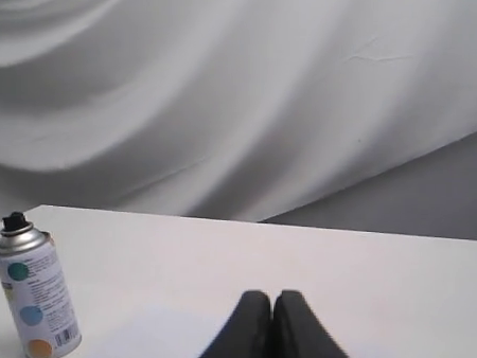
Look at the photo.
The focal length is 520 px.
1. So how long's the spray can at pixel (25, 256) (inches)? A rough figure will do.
I'd guess 6 in.
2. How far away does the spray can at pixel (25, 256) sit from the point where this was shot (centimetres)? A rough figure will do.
52 cm.
